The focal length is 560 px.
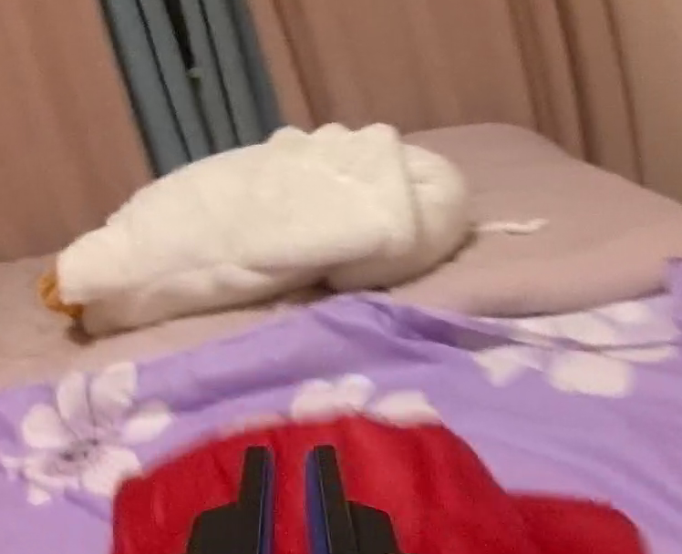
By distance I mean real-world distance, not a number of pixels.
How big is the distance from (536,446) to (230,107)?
1070 mm

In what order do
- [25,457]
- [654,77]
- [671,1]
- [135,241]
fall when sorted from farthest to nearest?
[654,77] > [671,1] > [135,241] > [25,457]

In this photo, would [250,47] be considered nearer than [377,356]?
No

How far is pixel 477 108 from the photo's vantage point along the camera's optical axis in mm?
1281

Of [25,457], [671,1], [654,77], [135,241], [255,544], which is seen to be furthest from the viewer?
[654,77]

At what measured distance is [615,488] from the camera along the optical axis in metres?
0.338

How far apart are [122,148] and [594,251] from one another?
109.3cm

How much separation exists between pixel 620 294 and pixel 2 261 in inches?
56.77

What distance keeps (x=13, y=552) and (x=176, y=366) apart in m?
0.273

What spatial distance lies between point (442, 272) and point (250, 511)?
55.2 cm

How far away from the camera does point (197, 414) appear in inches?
23.12

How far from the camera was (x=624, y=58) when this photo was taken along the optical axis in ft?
4.101

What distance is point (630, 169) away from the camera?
4.384 feet

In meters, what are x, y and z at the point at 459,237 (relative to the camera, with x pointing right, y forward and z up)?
(0.147, 0.682, 0.050)

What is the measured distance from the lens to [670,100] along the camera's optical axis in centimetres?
112.0

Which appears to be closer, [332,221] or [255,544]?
[255,544]

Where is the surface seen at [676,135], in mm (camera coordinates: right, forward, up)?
(801, 1141, 347)

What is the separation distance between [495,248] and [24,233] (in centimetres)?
121.7

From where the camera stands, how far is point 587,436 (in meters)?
0.398

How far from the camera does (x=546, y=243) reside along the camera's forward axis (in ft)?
2.080

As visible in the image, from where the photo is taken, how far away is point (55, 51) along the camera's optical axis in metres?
1.175

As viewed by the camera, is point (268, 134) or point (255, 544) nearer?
point (255, 544)

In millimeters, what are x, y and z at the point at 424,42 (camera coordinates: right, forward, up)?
(201, 1223, 547)
